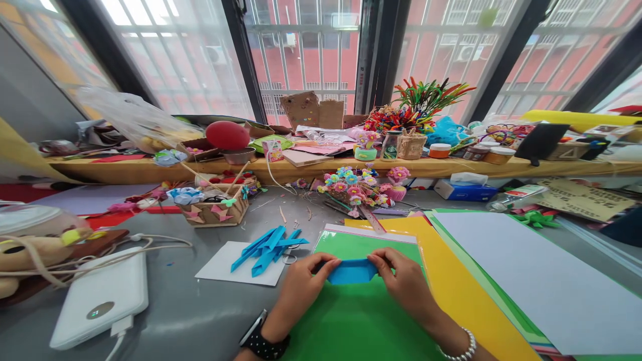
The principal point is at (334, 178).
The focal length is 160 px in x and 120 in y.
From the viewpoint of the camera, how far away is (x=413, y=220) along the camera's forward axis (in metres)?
0.41

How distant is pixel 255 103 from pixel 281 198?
856mm

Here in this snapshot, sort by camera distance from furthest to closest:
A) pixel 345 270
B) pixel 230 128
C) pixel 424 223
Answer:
pixel 230 128 > pixel 424 223 > pixel 345 270

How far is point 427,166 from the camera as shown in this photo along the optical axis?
51.6 cm

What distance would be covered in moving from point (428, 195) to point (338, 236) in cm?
41.7

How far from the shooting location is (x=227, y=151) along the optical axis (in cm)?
52.1

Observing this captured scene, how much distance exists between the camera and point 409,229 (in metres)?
0.38

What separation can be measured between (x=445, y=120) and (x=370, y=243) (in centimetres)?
69.1

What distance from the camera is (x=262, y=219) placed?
16.48 inches

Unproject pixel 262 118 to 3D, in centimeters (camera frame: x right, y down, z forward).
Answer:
(-45.6, -50.4, 100.1)

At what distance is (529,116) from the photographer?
976 mm

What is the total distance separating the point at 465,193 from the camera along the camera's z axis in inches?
20.44

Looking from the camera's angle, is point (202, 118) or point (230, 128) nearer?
point (230, 128)

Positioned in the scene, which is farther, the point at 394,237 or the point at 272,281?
the point at 394,237

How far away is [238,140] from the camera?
1.634 ft

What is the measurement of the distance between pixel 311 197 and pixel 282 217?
0.430 feet

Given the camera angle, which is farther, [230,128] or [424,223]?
[230,128]

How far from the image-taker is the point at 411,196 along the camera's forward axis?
575mm

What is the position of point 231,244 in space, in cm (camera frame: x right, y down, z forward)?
(-21.9, 18.7, 33.8)

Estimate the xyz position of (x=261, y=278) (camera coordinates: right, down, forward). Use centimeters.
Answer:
(-12.5, 22.7, 26.9)

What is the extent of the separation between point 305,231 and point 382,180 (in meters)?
0.37

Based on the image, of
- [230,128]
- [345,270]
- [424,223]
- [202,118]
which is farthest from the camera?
[202,118]

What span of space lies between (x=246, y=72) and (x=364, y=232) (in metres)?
1.17
